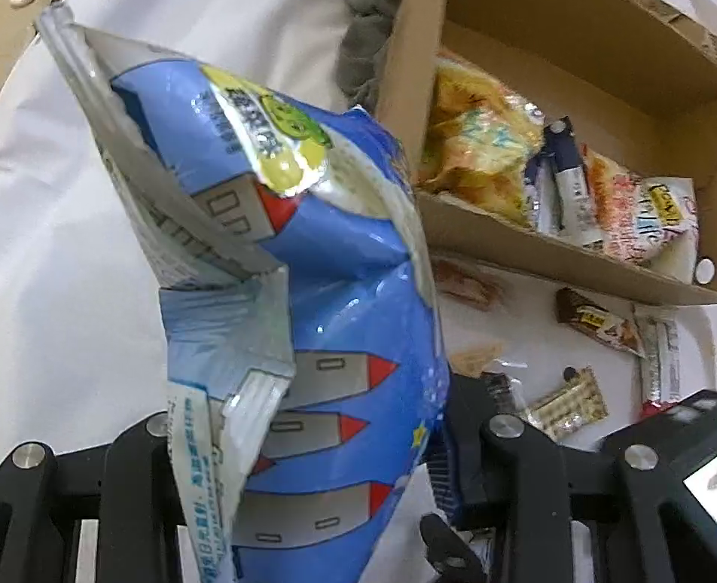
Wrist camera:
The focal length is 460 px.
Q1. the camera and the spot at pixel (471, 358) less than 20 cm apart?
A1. No

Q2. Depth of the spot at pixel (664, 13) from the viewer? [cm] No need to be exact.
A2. Its depth is about 34 cm.

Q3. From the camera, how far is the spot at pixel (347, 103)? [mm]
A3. Approximately 297 mm.

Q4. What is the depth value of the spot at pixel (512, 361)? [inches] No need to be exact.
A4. 11 in, roughly.

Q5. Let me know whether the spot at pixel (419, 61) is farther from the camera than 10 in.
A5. No

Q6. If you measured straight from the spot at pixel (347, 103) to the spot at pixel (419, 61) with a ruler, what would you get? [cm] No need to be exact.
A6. The distance is about 11 cm.

